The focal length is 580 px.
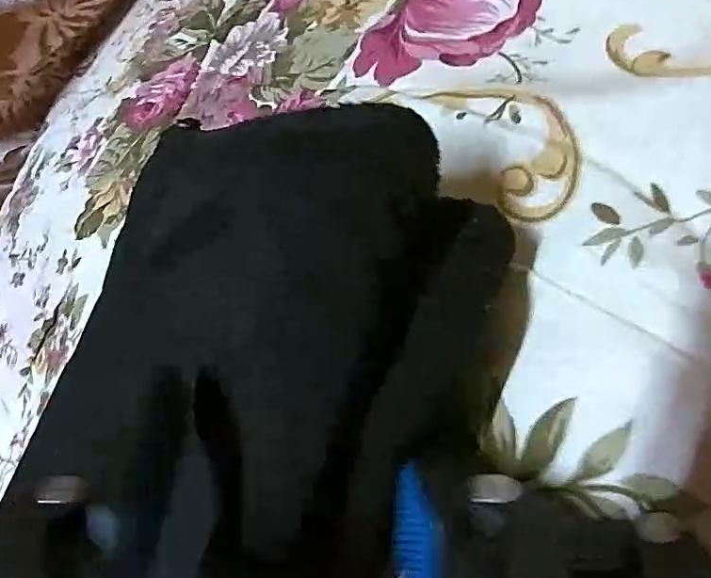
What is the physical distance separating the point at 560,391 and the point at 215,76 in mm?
241

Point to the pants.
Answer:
[287,246]

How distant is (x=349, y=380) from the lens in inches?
4.06

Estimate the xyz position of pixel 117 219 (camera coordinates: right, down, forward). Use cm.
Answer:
(-12.4, -3.5, 28.3)

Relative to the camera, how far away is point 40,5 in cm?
38.2

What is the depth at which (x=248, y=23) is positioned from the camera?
27.7 cm

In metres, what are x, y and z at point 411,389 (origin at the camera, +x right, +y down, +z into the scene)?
(0.010, 0.018, 0.101)

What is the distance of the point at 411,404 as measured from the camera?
100 millimetres

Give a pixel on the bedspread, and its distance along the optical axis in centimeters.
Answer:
(710, 37), 9.9 centimeters

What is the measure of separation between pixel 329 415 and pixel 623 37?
104 mm

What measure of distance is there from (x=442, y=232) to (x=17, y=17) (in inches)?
17.66

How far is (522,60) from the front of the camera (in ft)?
0.437

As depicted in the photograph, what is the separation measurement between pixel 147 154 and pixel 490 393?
0.797 ft

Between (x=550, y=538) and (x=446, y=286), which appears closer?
(x=550, y=538)

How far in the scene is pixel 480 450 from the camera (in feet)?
0.334

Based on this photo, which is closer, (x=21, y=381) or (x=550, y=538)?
(x=550, y=538)

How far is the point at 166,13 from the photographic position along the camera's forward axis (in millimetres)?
361

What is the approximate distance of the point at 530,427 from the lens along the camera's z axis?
9.8 centimetres
